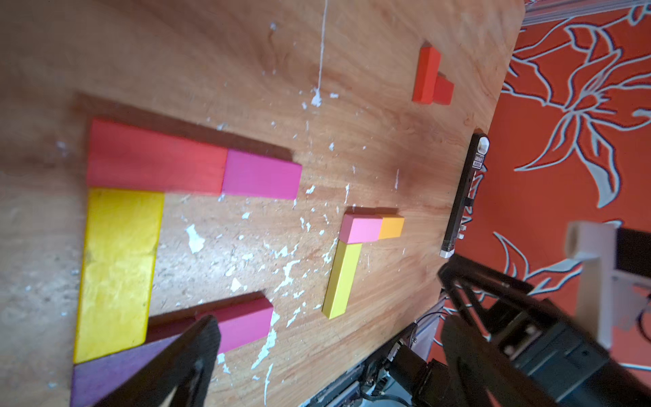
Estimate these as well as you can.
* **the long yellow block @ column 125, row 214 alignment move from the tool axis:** Left by 10.4 centimeters and up by 2.8 centimeters.
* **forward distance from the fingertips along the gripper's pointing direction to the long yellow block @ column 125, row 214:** 3.8 centimeters.
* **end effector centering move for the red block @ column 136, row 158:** Left by 9.7 centimeters and up by 5.2 centimeters.
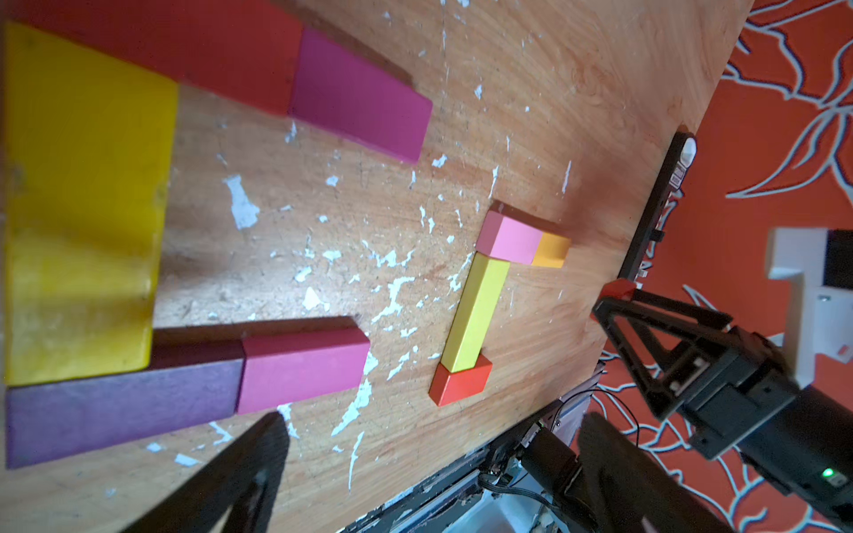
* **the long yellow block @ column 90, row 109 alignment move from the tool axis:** Left by 8.7 centimeters and up by 8.5 centimeters.
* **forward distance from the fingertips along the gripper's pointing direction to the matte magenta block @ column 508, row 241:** 13.7 centimeters.
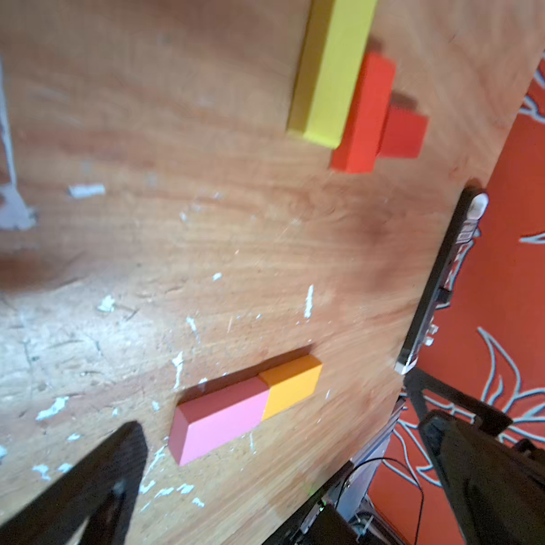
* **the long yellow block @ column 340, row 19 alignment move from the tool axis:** Right by 2.1 centimeters and up by 11.7 centimeters.
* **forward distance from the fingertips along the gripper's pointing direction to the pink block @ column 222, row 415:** 6.0 centimeters.
